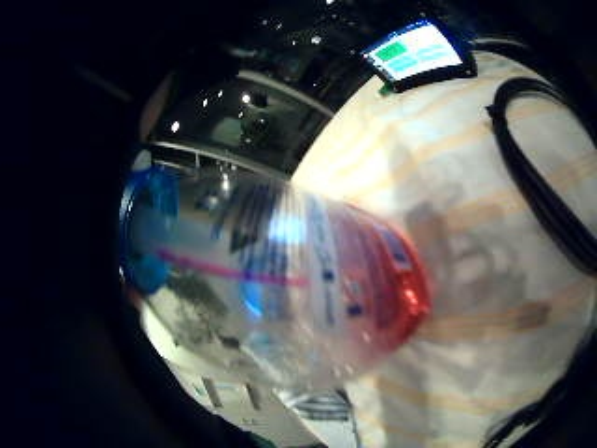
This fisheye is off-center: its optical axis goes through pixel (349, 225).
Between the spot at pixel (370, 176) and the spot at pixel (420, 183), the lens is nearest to the spot at pixel (420, 183).
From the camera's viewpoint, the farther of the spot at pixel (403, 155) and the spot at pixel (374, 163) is the spot at pixel (374, 163).
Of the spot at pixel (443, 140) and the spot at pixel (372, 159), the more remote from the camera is the spot at pixel (372, 159).
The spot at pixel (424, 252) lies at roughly 109 mm from the camera.
